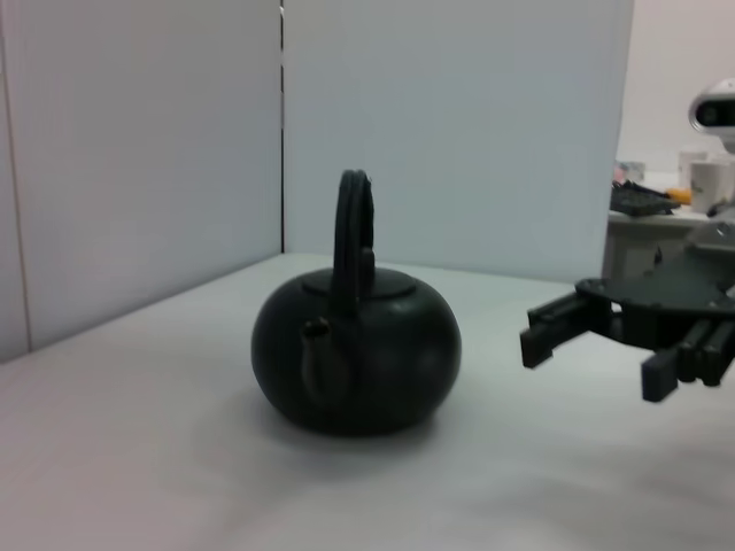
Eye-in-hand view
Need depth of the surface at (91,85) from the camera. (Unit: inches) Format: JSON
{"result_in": 22.9}

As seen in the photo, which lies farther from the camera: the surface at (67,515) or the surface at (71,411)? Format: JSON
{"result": "surface at (71,411)"}

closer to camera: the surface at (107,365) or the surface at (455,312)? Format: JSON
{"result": "surface at (107,365)"}

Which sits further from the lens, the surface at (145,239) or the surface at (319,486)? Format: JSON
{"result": "surface at (145,239)"}

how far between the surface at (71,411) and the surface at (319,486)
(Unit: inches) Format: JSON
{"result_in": 7.4}

